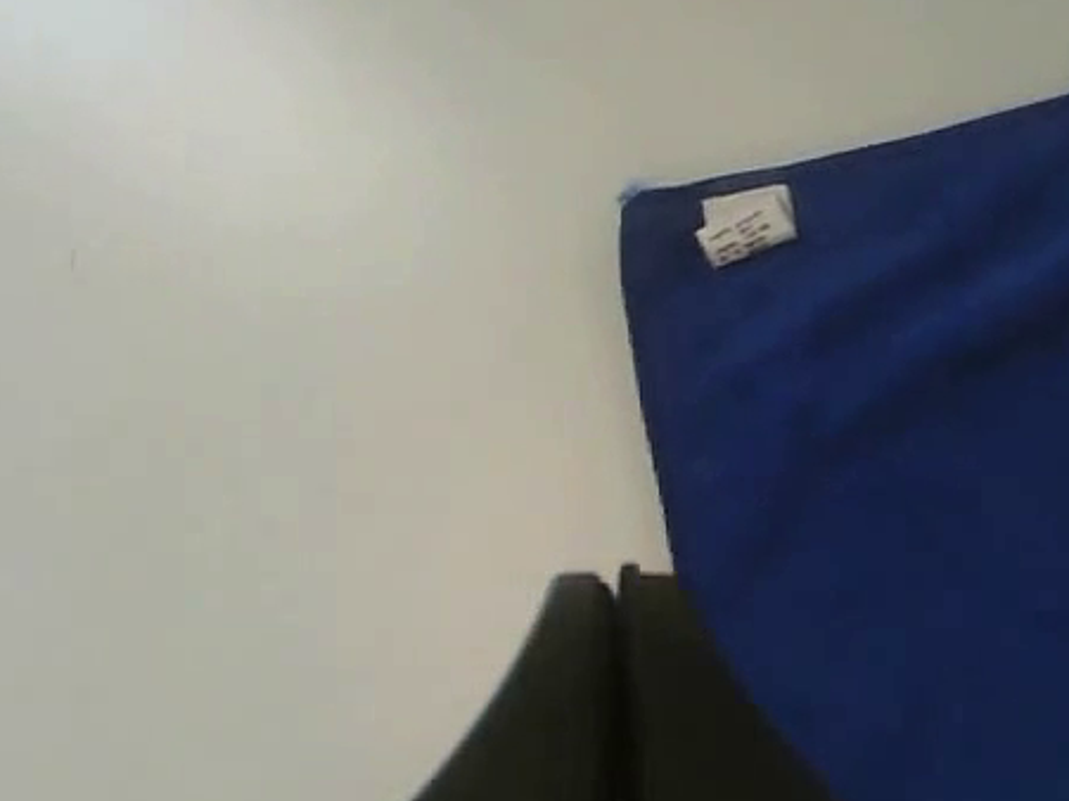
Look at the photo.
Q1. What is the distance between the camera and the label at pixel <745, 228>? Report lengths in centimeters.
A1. roughly 33.5 cm

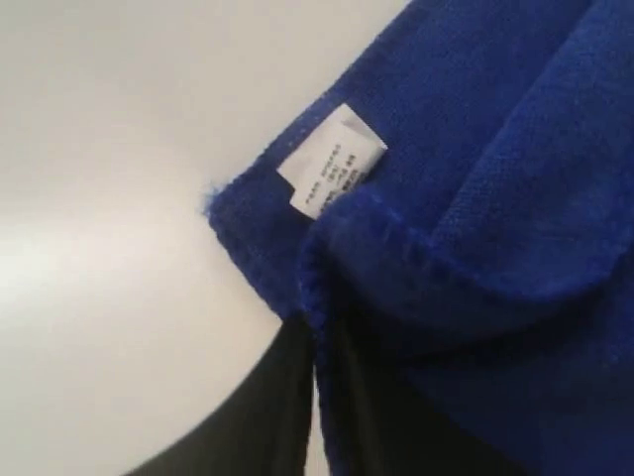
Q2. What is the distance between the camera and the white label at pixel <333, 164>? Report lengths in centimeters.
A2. roughly 13.0 cm

